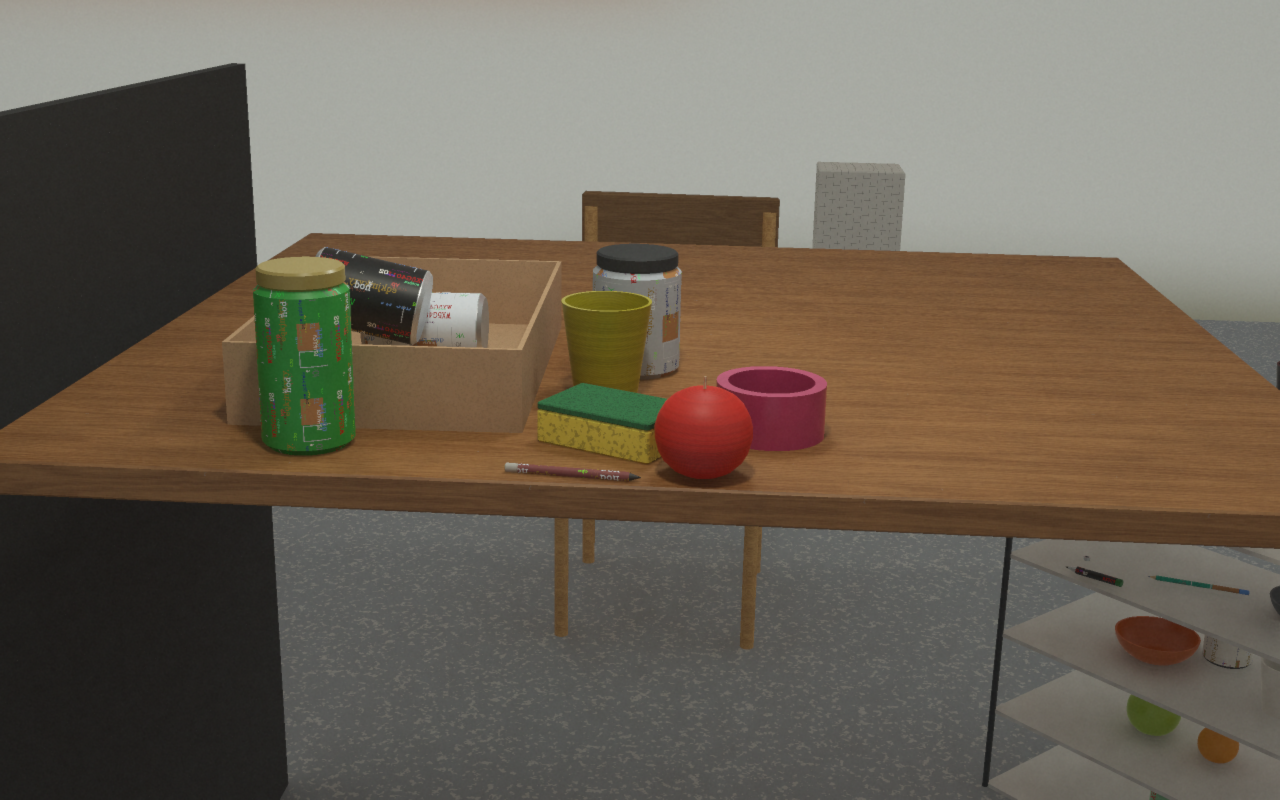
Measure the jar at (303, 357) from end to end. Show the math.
Actual size ≈ 16.2 cm
Edges: (299, 257), (308, 454)
Size in pixels = sqrt((308 - 299)^2 + (454 - 257)^2) = 197 px
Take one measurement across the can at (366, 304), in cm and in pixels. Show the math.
Actual size ≈ 7.2 cm
Edges: (360, 332), (377, 259)
Size in pixels = sqrt((377 - 360)^2 + (332 - 259)^2) = 75 px
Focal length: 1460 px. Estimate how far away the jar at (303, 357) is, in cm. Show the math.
Distance from the camera = focal length * actual size / size in pixels = 1460 * 16.2 / 197 = 120.1 cm
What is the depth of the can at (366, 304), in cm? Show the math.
Distance from the camera = focal length * actual size / size in pixels = 1460 * 7.2 / 75 = 140.2 cm
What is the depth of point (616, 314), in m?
1.32
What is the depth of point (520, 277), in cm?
162.2
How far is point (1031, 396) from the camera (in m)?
1.41
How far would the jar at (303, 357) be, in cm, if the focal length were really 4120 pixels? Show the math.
Distance from the camera = focal length * actual size / size in pixels = 4120 * 16.2 / 197 = 338.8 cm
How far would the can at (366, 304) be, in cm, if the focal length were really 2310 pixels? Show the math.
Distance from the camera = focal length * actual size / size in pixels = 2310 * 7.2 / 75 = 221.8 cm
